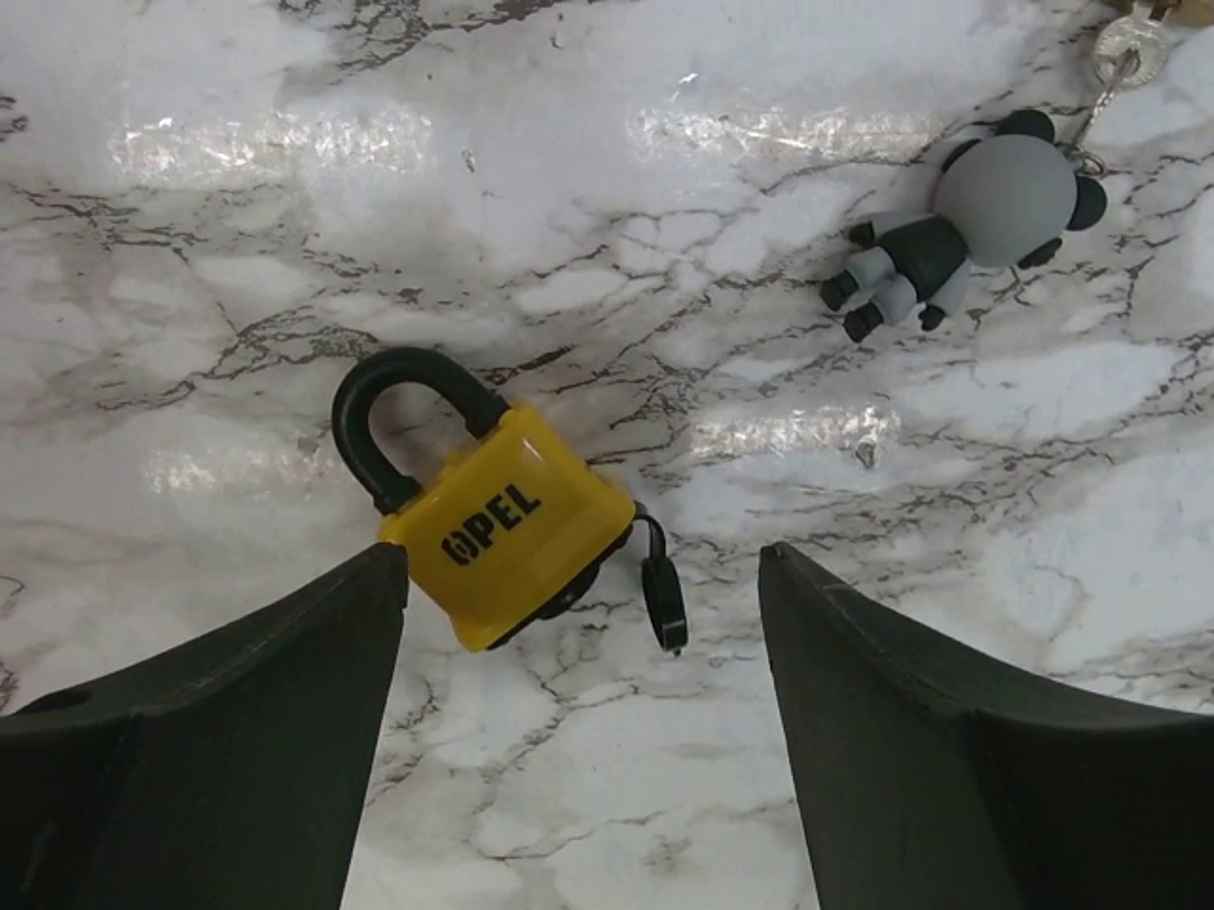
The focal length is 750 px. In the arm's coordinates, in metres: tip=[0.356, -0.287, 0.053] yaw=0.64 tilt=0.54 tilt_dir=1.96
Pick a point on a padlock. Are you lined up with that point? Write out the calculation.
Padlock: at (507, 539)
Spot straight below the gripper: (575, 539)
Error right in the picture ≈ -0.014 m
Error up in the picture ≈ 0.000 m
Picture right, in the arm's axes = (cos(yaw), sin(yaw)) = (cos(0.64), sin(0.64)) = (0.802, 0.597)
Picture up, in the arm's axes = (-sin(yaw), cos(yaw)) = (-0.597, 0.802)
Move = error right × picture right + error up × picture up = -0.014 × (0.802, 0.597) + 0.000 × (-0.597, 0.802) = (-0.011, -0.008) m
Goal = tip + move = (0.356, -0.287) + (-0.011, -0.008) = (0.345, -0.295) m
Distance to move = √((-0.011)² + (-0.008)²) = 0.014 m
Lined up (within 0.02 m)? 0.014 < 0.02, so yes
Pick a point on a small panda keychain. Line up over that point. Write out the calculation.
Small panda keychain: at (1017, 188)
Spot straight below the gripper: (575, 539)
Error right in the picture ≈ 0.092 m
Error up in the picture ≈ 0.070 m
Picture right, in the arm's axes = (cos(yaw), sin(yaw)) = (cos(0.64), sin(0.64)) = (0.802, 0.597)
Picture up, in the arm's axes = (-sin(yaw), cos(yaw)) = (-0.597, 0.802)
Move = error right × picture right + error up × picture up = 0.092 × (0.802, 0.597) + 0.070 × (-0.597, 0.802) = (0.032, 0.111) m
Goal = tip + move = (0.356, -0.287) + (0.032, 0.111) = (0.388, -0.176) m
Distance to move = √(0.032² + 0.111²) = 0.116 m
Lined up to begin with (within 0.02 m)? 0.116 ≥ 0.02, so no
